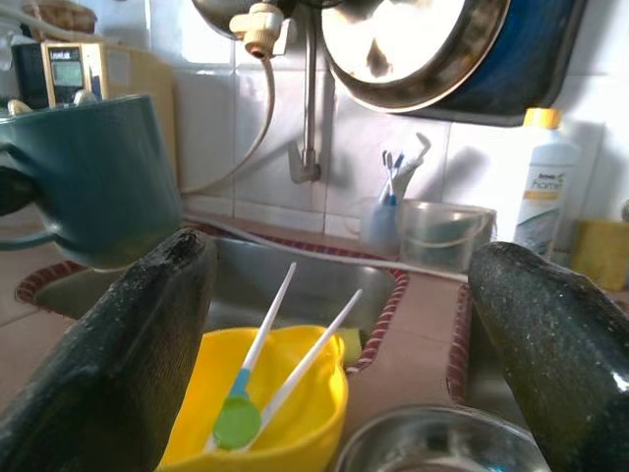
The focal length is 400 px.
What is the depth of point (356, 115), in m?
0.63
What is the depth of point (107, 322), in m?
0.06
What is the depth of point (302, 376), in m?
0.24
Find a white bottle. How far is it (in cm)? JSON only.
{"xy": [553, 159], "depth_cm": 46.5}
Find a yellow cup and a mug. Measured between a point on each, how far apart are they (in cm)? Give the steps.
Yellow cup: pixel (313, 437), depth ~ 17.6 cm
Mug: pixel (90, 162), depth ~ 19.9 cm
Gap in the image plane ~ 16.9 cm
Depth gap = 19.9 - 17.6 = 2.3 cm
Straight-line distance = sqrt(gap in the image plane**2 + depth gap**2) = sqrt(16.9**2 + 2.3**2) = 17.1 cm
